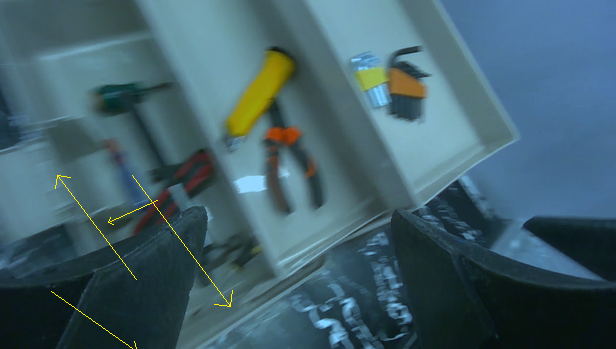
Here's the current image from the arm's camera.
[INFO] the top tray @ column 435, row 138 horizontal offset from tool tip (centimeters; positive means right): 15.5
